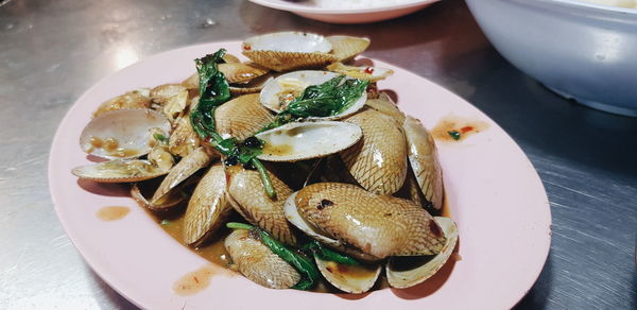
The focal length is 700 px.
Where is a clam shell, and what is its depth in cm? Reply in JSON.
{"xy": [369, 220], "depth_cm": 27.6}
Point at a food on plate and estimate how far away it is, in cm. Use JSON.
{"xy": [282, 166], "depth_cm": 32.1}
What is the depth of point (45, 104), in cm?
43.8
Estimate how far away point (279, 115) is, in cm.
32.7
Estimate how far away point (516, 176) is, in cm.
31.8
